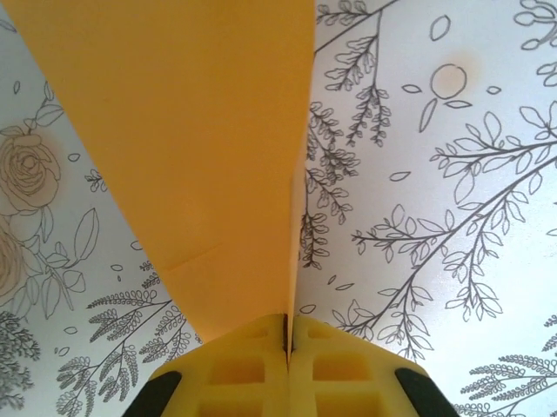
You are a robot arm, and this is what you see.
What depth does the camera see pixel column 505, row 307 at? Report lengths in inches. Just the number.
3.9
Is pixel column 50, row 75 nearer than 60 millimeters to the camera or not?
No.
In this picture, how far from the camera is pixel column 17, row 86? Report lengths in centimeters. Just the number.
11.3
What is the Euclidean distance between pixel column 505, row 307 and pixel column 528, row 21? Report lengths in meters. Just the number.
0.078
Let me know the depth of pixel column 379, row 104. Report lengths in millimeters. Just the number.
94
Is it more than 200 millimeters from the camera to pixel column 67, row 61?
No.
